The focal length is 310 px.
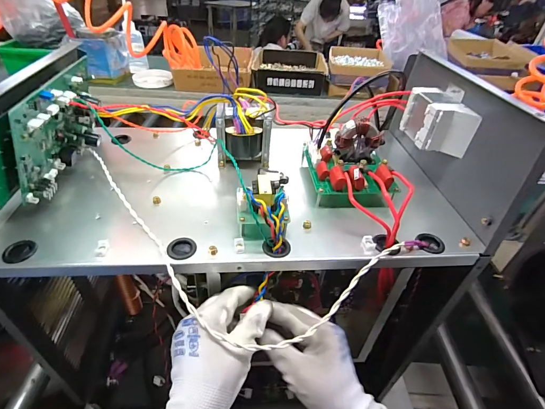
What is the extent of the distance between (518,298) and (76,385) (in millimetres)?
944

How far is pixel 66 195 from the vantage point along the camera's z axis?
38.8 centimetres

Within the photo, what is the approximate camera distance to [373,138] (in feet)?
1.372

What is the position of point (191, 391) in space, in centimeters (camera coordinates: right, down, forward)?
(-6.6, 15.2, 24.9)

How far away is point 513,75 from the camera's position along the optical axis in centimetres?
73.4

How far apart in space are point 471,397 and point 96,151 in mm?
833

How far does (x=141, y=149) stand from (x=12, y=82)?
222 mm

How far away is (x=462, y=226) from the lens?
0.384m

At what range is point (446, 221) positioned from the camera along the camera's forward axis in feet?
1.332

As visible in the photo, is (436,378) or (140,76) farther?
(436,378)

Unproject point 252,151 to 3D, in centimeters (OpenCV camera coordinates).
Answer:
(-2.9, -7.5, 43.7)

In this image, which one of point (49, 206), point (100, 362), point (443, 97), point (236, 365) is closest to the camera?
point (236, 365)

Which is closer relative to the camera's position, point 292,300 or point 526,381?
point 292,300

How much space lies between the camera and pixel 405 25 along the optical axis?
0.811 metres

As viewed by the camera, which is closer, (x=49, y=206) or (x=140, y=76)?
(x=49, y=206)

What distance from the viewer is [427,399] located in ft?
2.798

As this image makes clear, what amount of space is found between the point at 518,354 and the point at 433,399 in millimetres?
258

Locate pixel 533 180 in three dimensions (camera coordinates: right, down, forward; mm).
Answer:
(232, -22, 287)

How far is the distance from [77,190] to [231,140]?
215 mm

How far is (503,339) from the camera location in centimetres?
75.6

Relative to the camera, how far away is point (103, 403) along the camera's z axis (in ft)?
1.857

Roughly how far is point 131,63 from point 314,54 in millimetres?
511

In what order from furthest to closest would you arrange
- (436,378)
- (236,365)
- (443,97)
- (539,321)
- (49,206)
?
(436,378), (539,321), (443,97), (49,206), (236,365)
